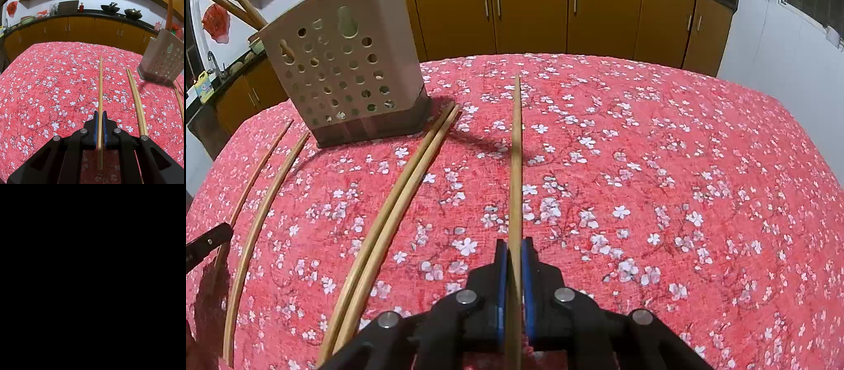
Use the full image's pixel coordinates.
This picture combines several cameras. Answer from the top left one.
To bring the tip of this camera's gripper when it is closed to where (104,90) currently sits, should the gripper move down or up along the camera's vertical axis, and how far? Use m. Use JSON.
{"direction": "up", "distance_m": 0.038}

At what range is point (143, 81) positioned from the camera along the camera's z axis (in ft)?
0.64

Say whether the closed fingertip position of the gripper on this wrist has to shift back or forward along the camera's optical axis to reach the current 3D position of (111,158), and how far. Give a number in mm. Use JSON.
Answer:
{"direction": "back", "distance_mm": 40}

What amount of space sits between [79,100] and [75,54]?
0.16 metres

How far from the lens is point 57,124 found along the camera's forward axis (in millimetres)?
115

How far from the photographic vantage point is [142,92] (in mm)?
169

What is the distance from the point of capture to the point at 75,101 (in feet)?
0.47

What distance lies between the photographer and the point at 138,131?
0.12m

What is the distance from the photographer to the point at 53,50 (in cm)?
25.6

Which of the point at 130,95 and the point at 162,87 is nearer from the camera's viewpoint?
the point at 130,95

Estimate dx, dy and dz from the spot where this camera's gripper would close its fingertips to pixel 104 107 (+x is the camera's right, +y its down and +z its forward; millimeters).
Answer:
(8, -9, 10)

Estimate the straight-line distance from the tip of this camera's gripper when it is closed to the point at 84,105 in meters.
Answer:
0.03

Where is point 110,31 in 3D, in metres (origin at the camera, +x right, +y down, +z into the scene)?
(0.246, -0.859, 0.998)

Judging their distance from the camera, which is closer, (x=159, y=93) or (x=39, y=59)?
(x=159, y=93)

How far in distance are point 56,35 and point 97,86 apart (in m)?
1.39

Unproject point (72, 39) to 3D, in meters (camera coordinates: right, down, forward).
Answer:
(-0.317, -0.793, 1.145)

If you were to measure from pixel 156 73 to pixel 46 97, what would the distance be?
255 millimetres

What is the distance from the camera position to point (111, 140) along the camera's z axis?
6.9 centimetres

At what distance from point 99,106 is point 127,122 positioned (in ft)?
0.17

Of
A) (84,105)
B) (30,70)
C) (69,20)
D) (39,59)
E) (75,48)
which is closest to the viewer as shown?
(84,105)

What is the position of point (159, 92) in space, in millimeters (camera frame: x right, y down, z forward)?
(170, 2, 174)

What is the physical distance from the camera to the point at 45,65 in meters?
0.20

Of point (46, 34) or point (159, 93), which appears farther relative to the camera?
point (46, 34)

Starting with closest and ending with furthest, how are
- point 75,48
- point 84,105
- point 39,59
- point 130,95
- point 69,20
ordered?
1. point 84,105
2. point 130,95
3. point 39,59
4. point 75,48
5. point 69,20

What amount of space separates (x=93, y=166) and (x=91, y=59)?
235mm

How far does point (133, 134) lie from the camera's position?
11.2 cm

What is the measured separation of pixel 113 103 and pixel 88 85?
57 mm
